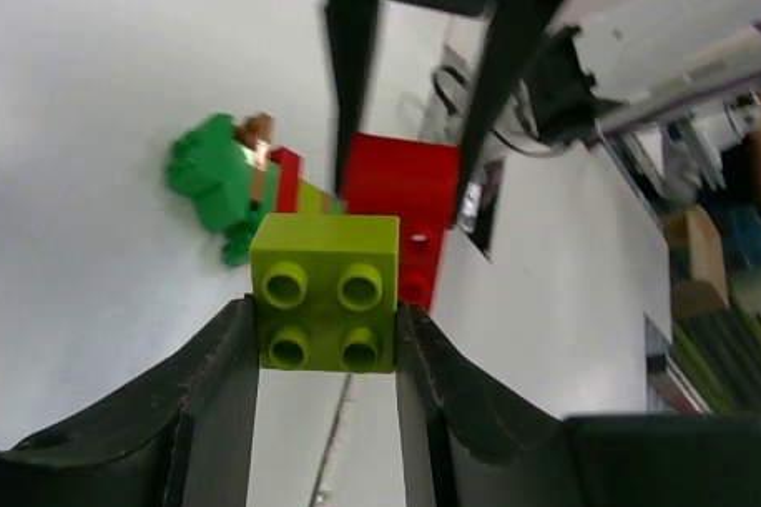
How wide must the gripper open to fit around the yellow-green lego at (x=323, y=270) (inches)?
1.2 in.
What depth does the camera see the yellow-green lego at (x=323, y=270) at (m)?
0.137 m.
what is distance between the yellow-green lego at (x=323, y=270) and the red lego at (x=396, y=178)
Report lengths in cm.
7.1 cm.
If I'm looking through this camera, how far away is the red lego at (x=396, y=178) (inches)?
7.9 in.
